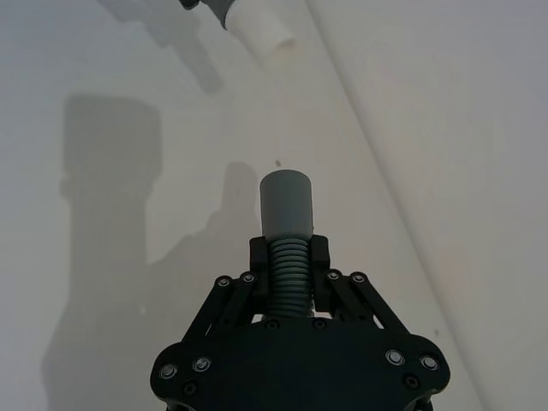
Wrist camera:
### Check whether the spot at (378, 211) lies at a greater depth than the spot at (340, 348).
Yes.

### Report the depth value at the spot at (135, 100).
208 millimeters.

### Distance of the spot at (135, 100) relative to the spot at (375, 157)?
265 millimeters.

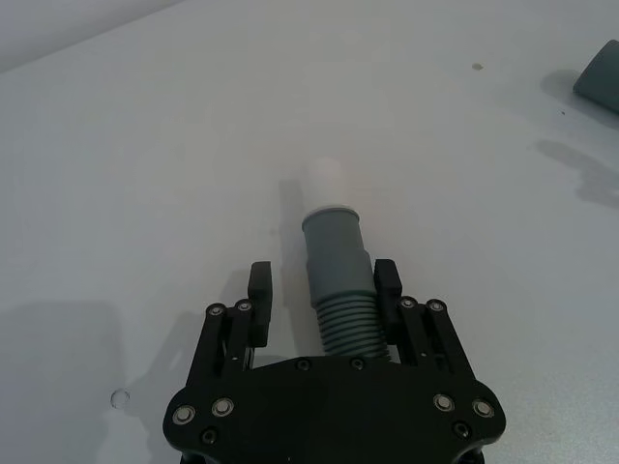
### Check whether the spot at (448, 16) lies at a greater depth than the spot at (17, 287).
Yes.

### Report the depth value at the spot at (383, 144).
221 millimeters.

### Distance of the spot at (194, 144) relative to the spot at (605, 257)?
223 millimeters.

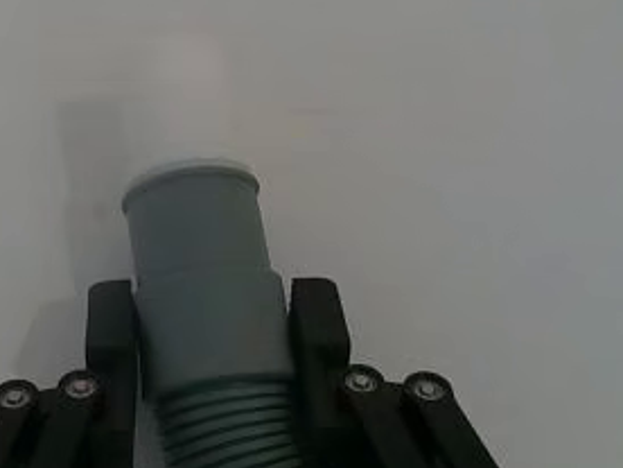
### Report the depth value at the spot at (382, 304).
182 millimeters.

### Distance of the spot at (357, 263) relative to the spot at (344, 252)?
4 millimeters.

